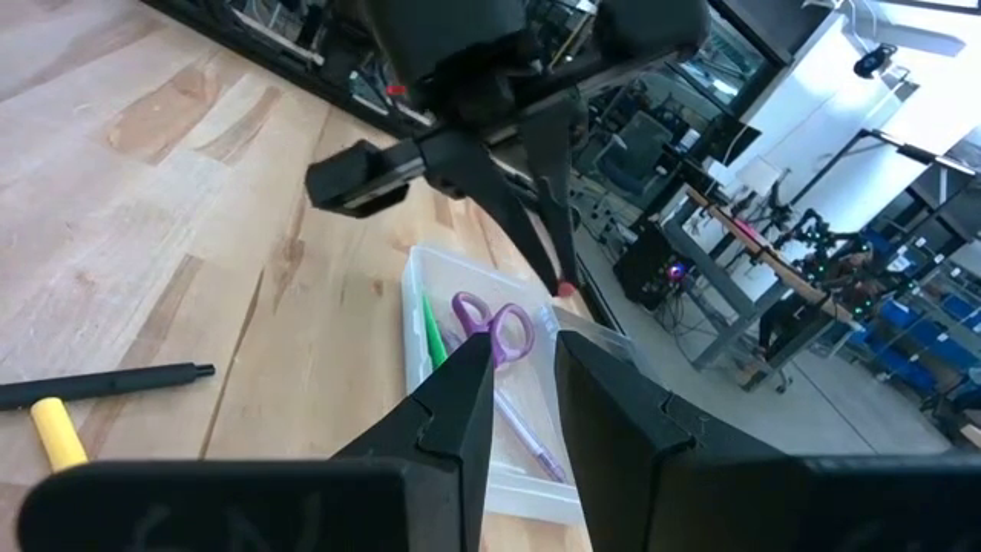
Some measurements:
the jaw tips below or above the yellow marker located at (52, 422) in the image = above
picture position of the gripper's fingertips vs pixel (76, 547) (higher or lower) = higher
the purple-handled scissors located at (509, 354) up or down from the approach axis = down
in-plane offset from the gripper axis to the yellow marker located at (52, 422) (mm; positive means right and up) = [-173, -61]
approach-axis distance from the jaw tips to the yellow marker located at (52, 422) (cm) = 5.8
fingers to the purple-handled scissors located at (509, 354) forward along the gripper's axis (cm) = 24.4
